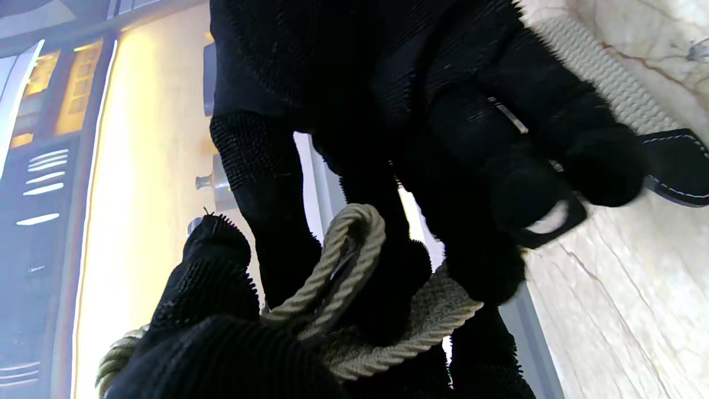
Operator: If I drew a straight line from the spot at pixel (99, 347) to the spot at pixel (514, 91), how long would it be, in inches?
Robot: Looks like 22.5 in.
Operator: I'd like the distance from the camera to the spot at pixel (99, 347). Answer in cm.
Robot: About 42.5 cm.
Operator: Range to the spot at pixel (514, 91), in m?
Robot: About 0.098 m.
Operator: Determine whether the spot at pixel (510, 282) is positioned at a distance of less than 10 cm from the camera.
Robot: yes
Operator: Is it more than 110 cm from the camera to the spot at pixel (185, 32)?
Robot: no
